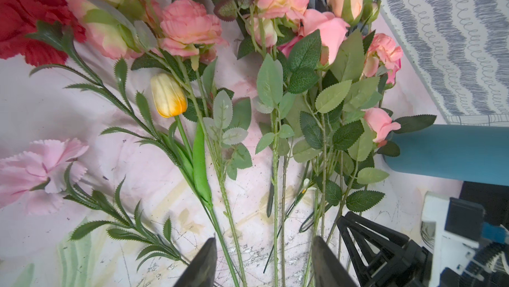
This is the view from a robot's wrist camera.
### From the camera's view, which side of the blue vase located at 482,154 faces away from the red carnation located at 47,7, left or right, so a sideways reach there won't hit the red carnation located at 47,7?
Right

### A crop window starts centred on the image; to bring it closer to the yellow tulip located at 168,94, should it slide right or left?
Left

### After a 90-degree clockwise rotation of the image, is the red carnation located at 47,7 positioned below or above the blue vase located at 482,154?
Above

